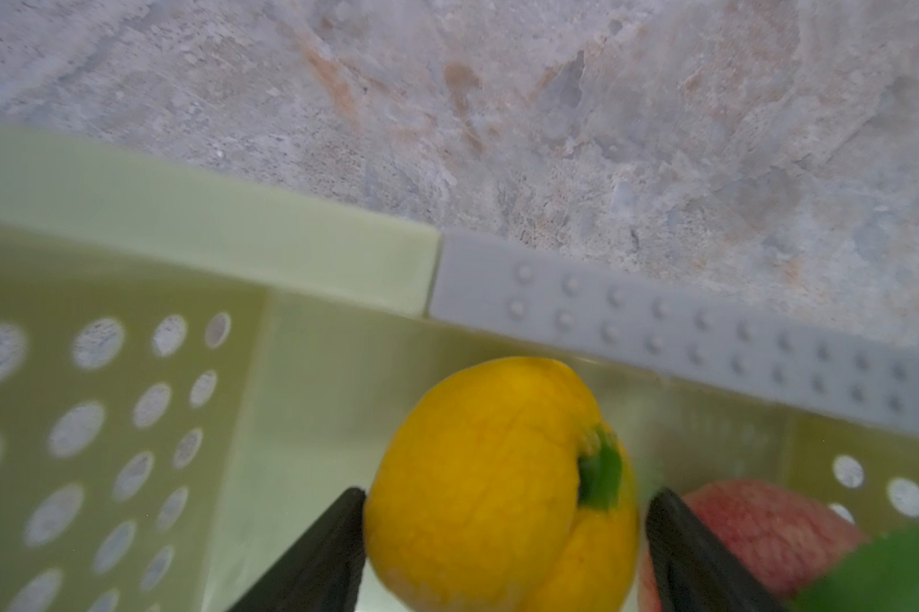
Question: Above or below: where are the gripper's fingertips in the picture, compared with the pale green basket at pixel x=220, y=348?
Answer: Below.

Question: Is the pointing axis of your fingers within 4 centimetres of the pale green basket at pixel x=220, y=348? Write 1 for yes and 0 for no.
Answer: 0

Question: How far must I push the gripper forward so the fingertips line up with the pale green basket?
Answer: ~2.6 centimetres.

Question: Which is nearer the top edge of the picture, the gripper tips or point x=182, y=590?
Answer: The gripper tips.

